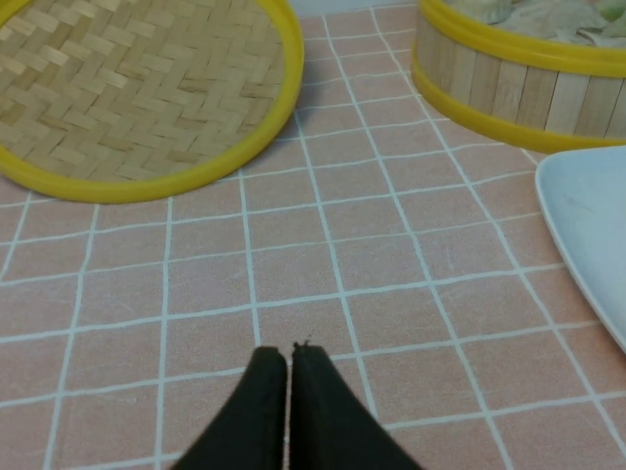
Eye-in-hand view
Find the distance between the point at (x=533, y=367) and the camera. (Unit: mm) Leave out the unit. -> 276
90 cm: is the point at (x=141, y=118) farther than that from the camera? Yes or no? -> no
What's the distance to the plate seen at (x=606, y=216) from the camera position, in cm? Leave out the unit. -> 34
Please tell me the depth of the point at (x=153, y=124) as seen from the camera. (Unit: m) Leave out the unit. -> 0.43
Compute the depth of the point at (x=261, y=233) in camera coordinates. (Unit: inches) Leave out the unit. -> 14
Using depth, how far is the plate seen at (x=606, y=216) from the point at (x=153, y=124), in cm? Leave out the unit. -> 30
